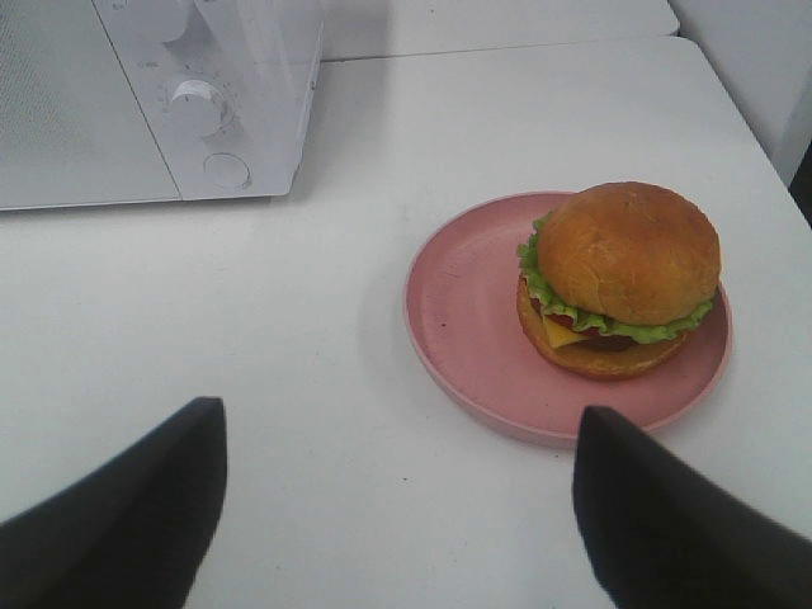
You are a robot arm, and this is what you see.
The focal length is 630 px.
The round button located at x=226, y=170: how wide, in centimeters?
About 3.4 cm.
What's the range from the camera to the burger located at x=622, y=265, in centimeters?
About 34.1 cm.
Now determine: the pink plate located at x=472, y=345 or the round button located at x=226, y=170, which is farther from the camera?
The round button.
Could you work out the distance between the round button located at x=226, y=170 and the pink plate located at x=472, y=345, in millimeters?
About 247 mm.
